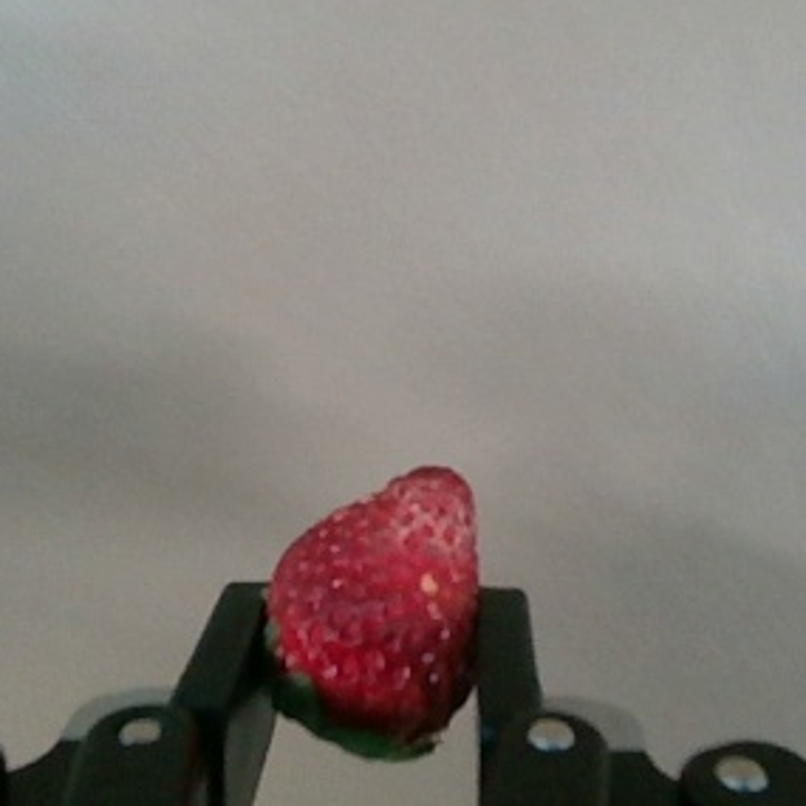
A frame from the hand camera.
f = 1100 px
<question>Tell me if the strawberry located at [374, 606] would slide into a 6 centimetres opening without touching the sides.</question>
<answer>yes</answer>
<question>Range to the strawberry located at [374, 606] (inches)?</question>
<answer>Relative to the camera, the strawberry located at [374, 606] sits at a depth of 5.4 inches.</answer>
